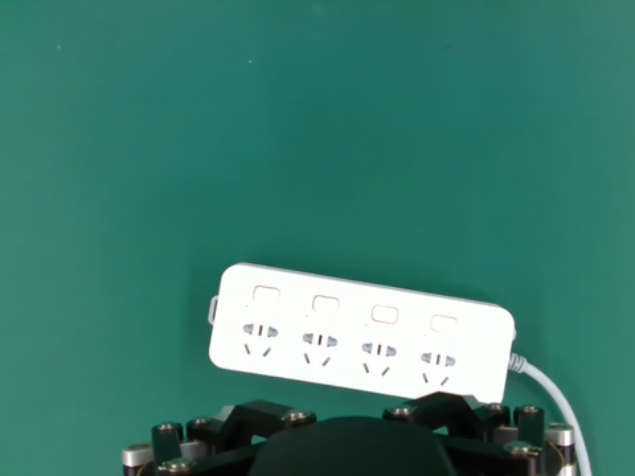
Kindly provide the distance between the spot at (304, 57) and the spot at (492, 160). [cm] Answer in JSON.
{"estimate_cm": 15.9}
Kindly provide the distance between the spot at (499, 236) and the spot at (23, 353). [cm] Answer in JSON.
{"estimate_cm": 36.5}
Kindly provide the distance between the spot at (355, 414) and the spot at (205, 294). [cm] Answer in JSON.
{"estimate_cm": 14.4}
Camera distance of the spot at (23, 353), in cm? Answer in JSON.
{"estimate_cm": 45.9}
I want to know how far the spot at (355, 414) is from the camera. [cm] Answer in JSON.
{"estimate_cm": 44.6}
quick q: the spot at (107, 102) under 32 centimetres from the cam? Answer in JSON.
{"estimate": false}
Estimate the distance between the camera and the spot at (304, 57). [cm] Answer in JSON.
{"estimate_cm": 44.5}
